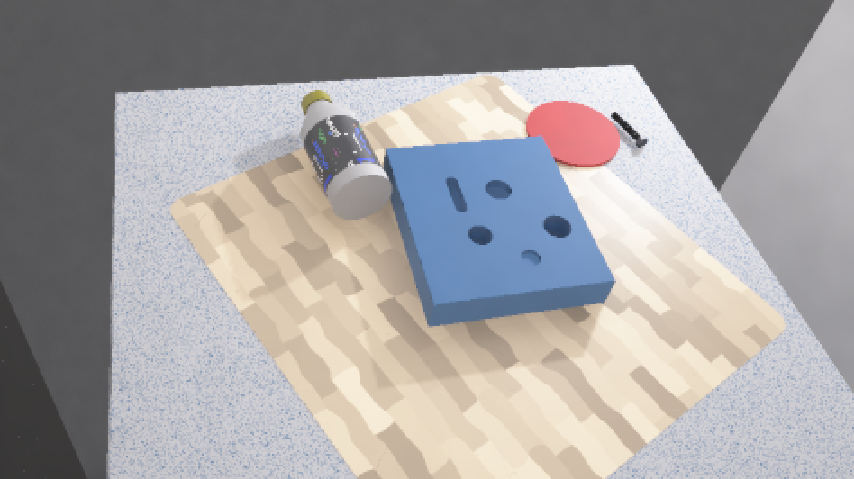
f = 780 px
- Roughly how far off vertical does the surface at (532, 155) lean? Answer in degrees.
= 90
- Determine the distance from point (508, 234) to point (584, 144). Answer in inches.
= 7
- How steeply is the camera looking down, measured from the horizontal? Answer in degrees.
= 49
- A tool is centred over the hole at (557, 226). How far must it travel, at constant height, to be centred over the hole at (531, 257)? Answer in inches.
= 2
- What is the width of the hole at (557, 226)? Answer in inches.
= 1
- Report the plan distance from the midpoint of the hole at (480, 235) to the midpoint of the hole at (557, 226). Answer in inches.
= 3
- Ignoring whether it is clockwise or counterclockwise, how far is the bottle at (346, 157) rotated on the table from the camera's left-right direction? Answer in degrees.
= 66
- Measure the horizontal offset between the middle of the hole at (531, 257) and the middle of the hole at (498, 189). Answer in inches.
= 3
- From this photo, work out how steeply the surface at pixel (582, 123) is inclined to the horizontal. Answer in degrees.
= 0
